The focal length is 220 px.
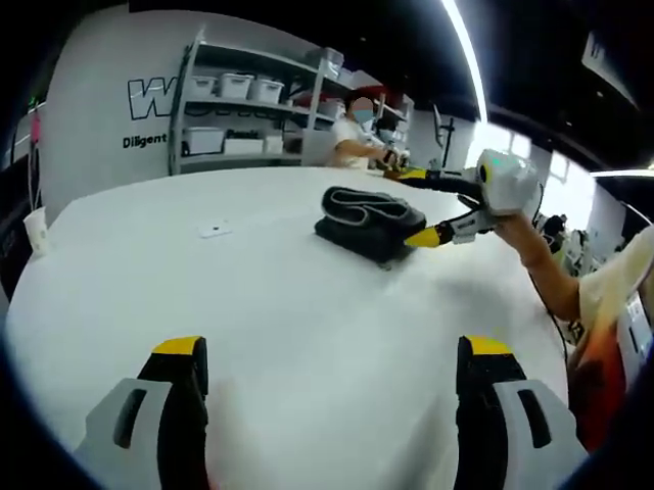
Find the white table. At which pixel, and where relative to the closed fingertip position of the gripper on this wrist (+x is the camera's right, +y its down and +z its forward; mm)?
(257, 306), offset (-71, 10, 76)

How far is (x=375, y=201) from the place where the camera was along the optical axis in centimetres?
31.6

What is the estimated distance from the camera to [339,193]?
13.27 inches

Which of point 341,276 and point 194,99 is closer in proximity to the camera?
point 341,276

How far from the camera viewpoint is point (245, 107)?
2.069 m

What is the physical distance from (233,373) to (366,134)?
5.423 ft

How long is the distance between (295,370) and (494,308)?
0.291m

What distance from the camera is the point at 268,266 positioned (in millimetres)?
263

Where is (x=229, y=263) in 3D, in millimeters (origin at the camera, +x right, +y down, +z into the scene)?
(-128, 23, 251)

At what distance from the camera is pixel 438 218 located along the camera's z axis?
63.6cm

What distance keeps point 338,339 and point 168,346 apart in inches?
5.65

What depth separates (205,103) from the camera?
146.8 cm

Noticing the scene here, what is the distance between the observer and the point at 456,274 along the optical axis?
0.327 m

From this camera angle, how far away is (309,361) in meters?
0.156

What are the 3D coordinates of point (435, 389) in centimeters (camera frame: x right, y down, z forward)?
(8.8, 12.2, 13.8)

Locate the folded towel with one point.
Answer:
[369,221]

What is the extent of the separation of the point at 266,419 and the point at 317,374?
0.055 metres

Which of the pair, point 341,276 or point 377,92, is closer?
point 341,276
